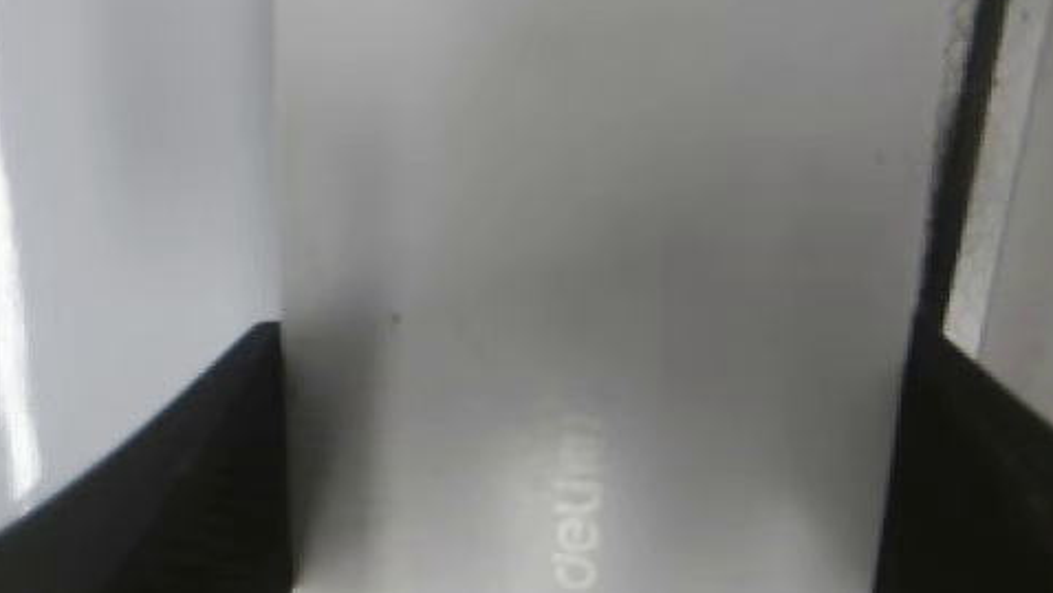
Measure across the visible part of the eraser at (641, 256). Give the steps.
Physical size ≈ 6.1 cm
Endpoints: (283, 256), (921, 256)
Size in the image = 921 − 283 = 638 px
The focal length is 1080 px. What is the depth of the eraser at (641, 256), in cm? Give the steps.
Distance from the camera = focal length × physical size / size in the image = 1080 × 6.1 / 638 = 10.3 cm
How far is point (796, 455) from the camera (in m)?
0.106
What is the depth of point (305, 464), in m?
0.106
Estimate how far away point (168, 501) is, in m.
0.081
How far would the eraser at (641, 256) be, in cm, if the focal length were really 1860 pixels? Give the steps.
Distance from the camera = focal length × physical size / size in the image = 1860 × 6.1 / 638 = 17.8 cm
